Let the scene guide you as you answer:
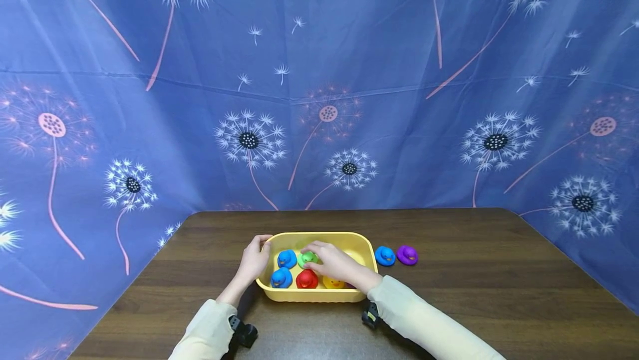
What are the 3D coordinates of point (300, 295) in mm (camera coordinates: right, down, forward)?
(-25, 245, 445)

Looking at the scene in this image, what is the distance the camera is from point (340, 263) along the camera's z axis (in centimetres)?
43.8

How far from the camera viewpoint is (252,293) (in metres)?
0.498

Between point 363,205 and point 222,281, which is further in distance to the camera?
point 363,205

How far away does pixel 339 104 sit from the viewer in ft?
1.709

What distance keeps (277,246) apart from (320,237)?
109mm

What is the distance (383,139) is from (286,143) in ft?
0.797

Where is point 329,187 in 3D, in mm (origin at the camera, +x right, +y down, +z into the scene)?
(48, 23, 685)

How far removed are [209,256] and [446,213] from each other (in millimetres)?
699

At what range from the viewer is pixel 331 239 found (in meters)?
0.581

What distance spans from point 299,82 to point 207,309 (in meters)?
0.490

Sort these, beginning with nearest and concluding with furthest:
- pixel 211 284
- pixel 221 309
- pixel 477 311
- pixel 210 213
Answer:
pixel 221 309 < pixel 477 311 < pixel 211 284 < pixel 210 213

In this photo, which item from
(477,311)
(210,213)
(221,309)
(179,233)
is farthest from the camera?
(210,213)

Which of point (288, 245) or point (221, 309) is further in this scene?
point (288, 245)

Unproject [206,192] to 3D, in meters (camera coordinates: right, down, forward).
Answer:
(-0.328, 0.040, 0.709)

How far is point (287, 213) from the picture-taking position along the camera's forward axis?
0.751 metres

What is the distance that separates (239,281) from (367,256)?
28.5 centimetres

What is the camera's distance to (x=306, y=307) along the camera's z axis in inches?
18.12

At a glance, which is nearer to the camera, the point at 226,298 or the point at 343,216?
the point at 226,298

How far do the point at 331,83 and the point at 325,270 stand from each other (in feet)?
1.385

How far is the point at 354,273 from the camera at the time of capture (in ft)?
1.390

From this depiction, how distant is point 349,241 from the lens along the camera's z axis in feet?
1.861

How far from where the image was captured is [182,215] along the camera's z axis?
0.717m
